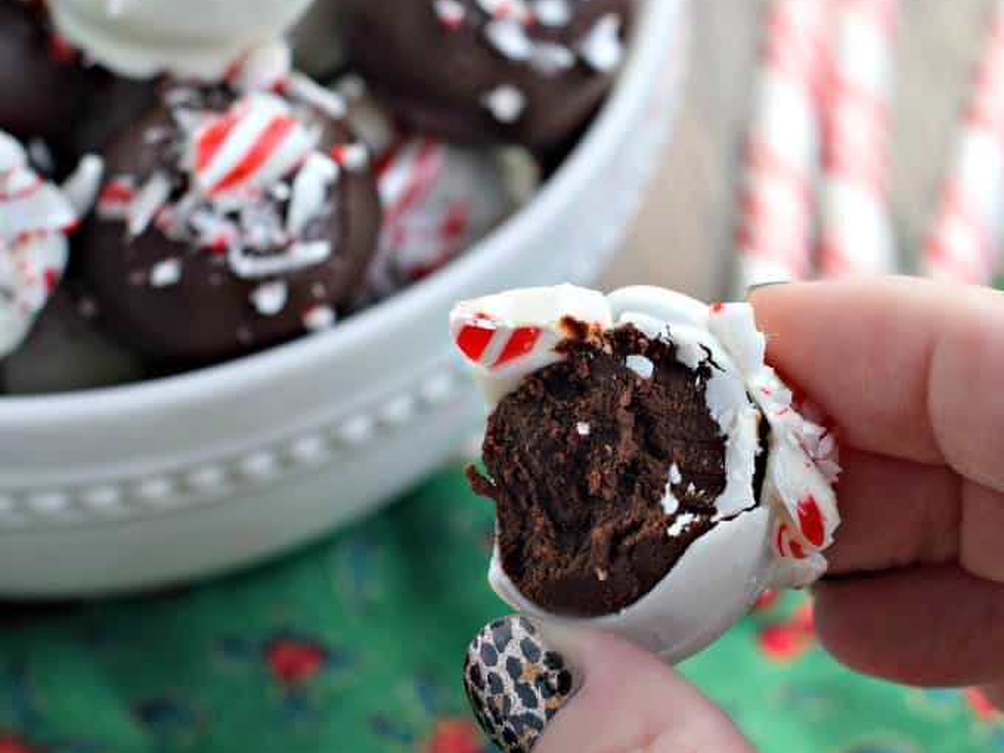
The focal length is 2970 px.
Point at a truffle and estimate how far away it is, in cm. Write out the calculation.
Position in the image: (644, 461)
Opposite edges: (483, 300), (765, 585)
Apparent size = √((765 − 483)² + (585 − 300)²) = 401 px
Actual size ≈ 3.6 cm
Depth = focal length × actual size / apparent size = 2970 × 3.6 / 401 = 26.7 cm
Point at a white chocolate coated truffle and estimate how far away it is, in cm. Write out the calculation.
Position in the image: (740, 418)
Opposite edges: (555, 288), (789, 586)
Apparent size = √((789 − 555)² + (586 − 288)²) = 379 px
Actual size ≈ 3.4 cm
Depth = focal length × actual size / apparent size = 2970 × 3.4 / 379 = 26.6 cm
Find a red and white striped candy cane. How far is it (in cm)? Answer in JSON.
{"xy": [871, 12], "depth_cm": 42.8}
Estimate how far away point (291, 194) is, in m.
0.32
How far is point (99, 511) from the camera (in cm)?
33.7
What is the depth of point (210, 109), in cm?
32.8
